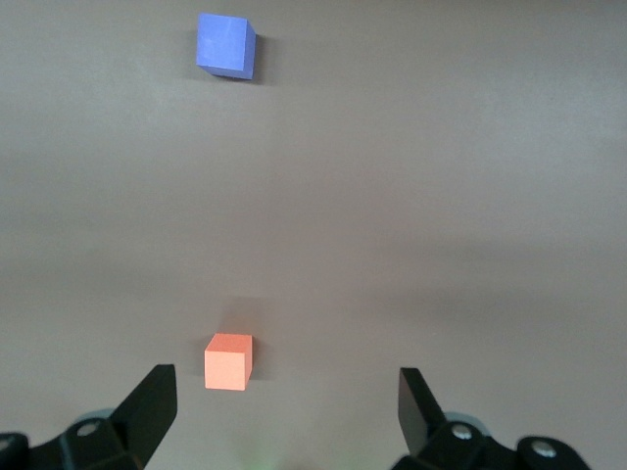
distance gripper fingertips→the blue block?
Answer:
~43.0 cm
